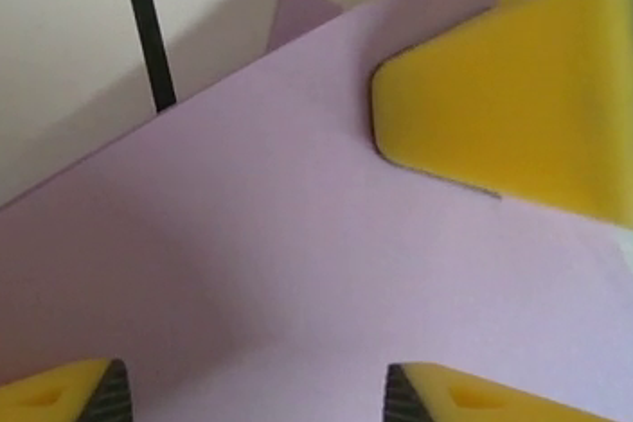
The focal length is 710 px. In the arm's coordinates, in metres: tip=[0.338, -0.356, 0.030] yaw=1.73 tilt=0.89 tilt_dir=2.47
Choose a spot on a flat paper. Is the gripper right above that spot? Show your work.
Flat paper: pixel (268, 275)
Going straight down, the gripper lands at: (168, 367)
Error right in the picture ≈ 0.020 m
Error up in the picture ≈ 0.013 m
Picture right, in the arm's axes = (cos(yaw), sin(yaw)) = (cos(1.73), sin(1.73)) = (-0.159, 0.987)
Picture up, in the arm's axes = (-sin(yaw), cos(yaw)) = (-0.987, -0.159)
Move = error right * picture right + error up * picture up = 0.020 * (-0.159, 0.987) + 0.013 * (-0.987, -0.159) = (-0.016, 0.018) m
Goal = tip + move = (0.338, -0.356) + (-0.016, 0.018) = (0.322, -0.338) m
Length of the move = sqrt((-0.016)^2 + 0.018^2) = 0.024 m
Lined up (within 0.02 m)? 0.024 >= 0.02, so no
